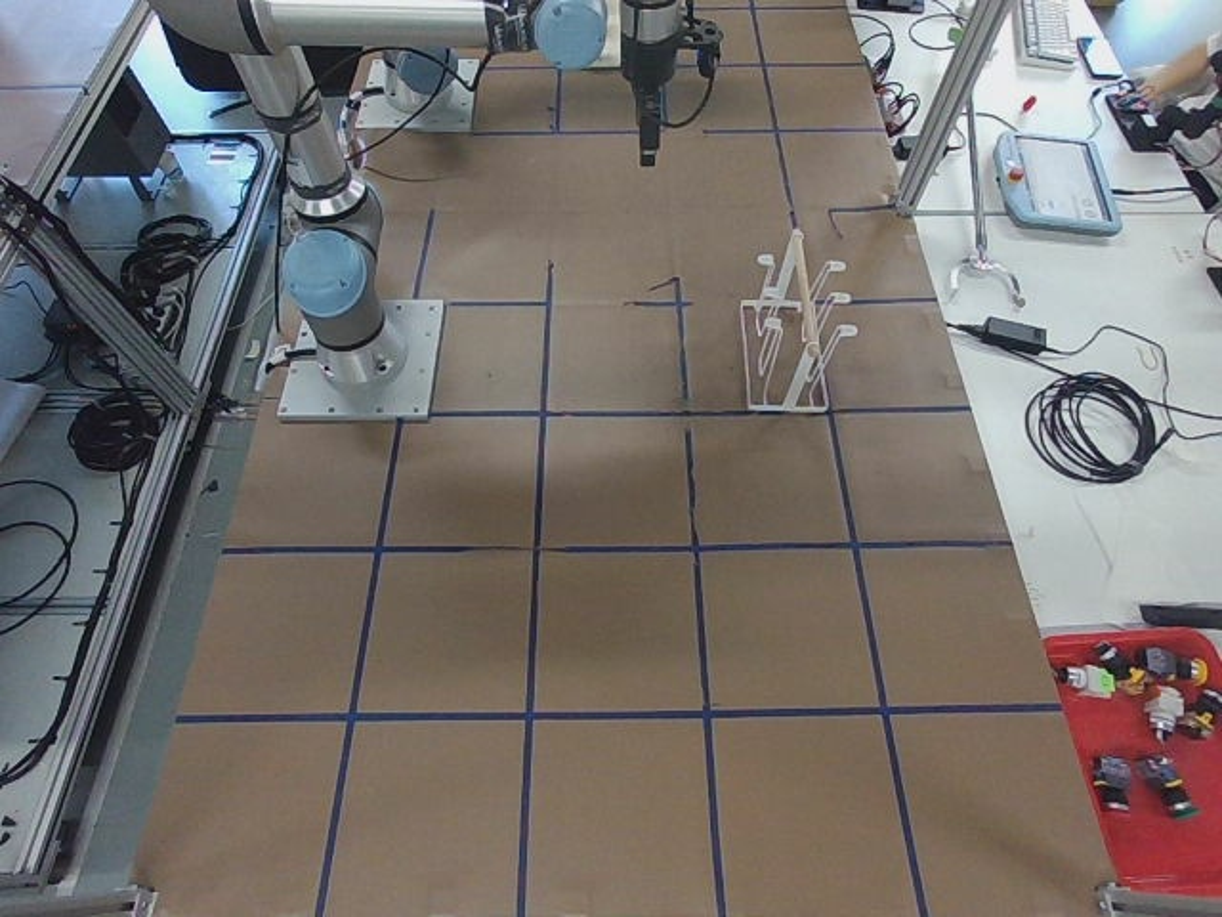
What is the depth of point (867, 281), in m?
1.314
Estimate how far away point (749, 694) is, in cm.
95.5
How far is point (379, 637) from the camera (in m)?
1.001
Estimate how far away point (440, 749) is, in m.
0.928
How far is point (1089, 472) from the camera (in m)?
1.195
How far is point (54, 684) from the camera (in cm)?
161.7
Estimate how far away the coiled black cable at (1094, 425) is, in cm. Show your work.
Actual span ~ 20.2 cm
Edges: (1051, 382), (1137, 468)
Apparent span = sqrt((1137 - 1051)**2 + (468 - 382)**2) = 122 px
Focal length ~ 700 px
Distance from the camera = focal length * actual span / apparent span = 700 * 20.2 / 122 = 115.9 cm
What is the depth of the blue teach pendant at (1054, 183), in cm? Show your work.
Actual span ~ 22.6 cm
Edges: (1001, 183), (1108, 183)
Apparent span = 1108 - 1001 = 107 px
Distance from the camera = focal length * actual span / apparent span = 700 * 22.6 / 107 = 147.9 cm
